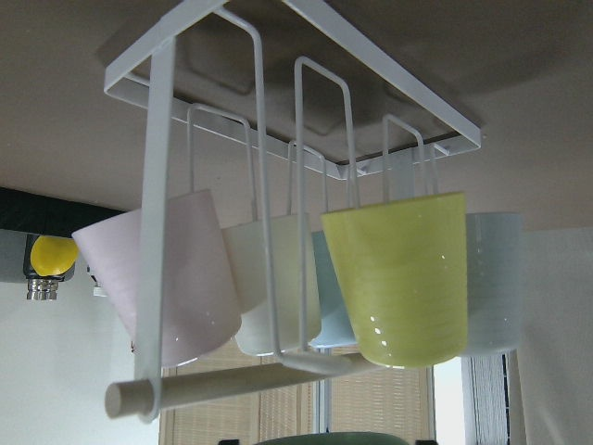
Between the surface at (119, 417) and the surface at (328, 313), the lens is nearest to the surface at (119, 417).
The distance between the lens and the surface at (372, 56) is 21.6 cm.
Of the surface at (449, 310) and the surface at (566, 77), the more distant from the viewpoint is the surface at (566, 77).
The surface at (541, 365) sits 118.7 cm from the camera.
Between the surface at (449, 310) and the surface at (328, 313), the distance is 11.3 cm.
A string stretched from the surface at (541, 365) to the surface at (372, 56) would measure 125.5 cm.
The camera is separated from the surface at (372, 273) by 20.5 cm.
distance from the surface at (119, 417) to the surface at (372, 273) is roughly 12.1 cm
